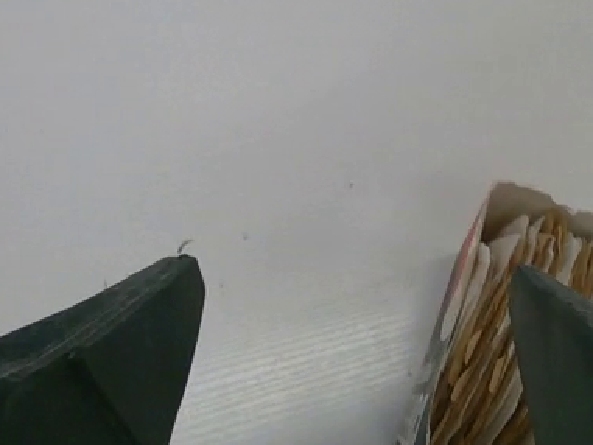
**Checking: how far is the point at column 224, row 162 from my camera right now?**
The camera is 41.5 cm from the point at column 224, row 162.

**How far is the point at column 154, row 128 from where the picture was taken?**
It's roughly 42.8 cm from the lens.

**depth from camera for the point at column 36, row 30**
45.9 cm, roughly.

